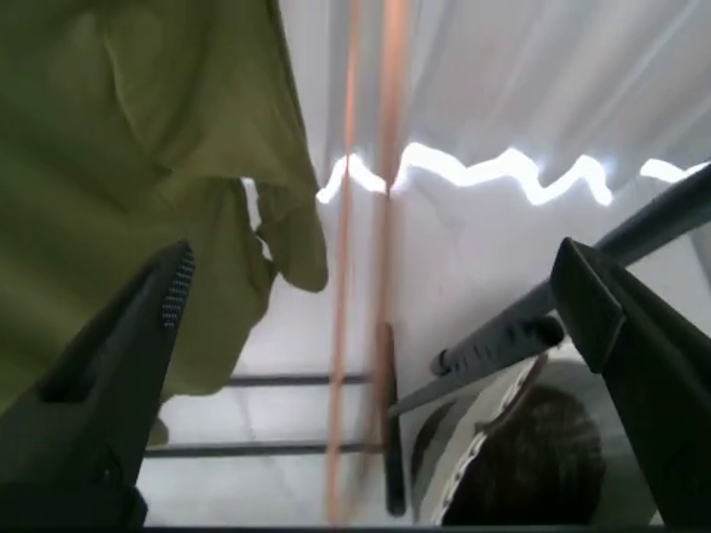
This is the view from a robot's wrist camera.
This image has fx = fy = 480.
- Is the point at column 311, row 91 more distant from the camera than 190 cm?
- No
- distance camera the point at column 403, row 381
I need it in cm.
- 105.5 cm
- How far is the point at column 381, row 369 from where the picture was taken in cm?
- 105.4 cm
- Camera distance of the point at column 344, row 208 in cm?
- 119.9 cm
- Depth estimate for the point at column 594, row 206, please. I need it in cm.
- 128.9 cm
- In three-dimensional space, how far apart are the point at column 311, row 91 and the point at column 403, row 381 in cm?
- 63.9 cm
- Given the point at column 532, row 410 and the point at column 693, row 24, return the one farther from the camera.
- The point at column 532, row 410
